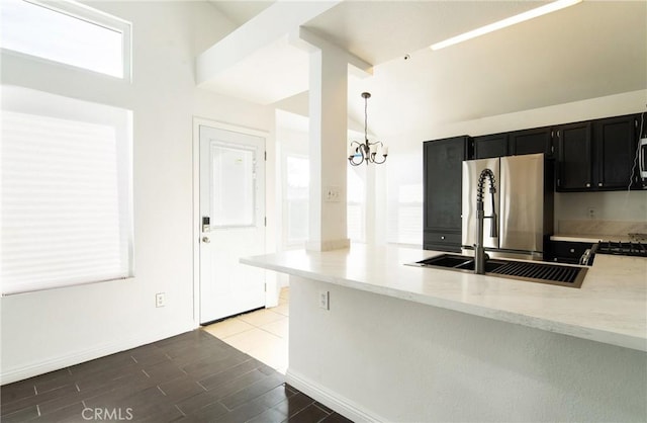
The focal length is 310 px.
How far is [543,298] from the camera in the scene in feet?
3.41

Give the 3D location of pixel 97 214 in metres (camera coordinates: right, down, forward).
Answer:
(-1.91, 0.02, 2.66)

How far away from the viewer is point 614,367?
108 cm

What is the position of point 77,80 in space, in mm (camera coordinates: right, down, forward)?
(-1967, -1046, 2512)

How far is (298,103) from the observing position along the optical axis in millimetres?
4094

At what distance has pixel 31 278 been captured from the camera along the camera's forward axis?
7.75 feet

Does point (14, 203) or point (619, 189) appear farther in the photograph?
point (619, 189)

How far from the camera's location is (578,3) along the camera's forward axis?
2.59m

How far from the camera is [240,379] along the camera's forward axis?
2.29 m

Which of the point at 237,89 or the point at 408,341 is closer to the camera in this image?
the point at 408,341

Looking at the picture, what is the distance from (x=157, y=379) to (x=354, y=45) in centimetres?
282

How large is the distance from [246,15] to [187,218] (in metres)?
2.28

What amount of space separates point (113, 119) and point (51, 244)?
1130 millimetres

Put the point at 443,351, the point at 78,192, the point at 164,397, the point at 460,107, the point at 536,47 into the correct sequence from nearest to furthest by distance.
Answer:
1. the point at 443,351
2. the point at 164,397
3. the point at 78,192
4. the point at 536,47
5. the point at 460,107

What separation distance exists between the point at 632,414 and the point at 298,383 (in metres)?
1.69

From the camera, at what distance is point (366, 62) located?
99.8 inches

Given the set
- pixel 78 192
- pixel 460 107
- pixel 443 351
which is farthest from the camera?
pixel 460 107

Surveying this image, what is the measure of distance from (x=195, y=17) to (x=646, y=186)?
4786 mm

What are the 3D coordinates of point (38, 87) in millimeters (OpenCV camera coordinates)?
(-2122, -923, 2344)

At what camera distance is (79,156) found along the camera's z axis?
2543 millimetres

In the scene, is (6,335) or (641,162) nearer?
(6,335)

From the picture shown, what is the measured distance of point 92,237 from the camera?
2.64m

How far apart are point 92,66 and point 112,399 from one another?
2.57 metres
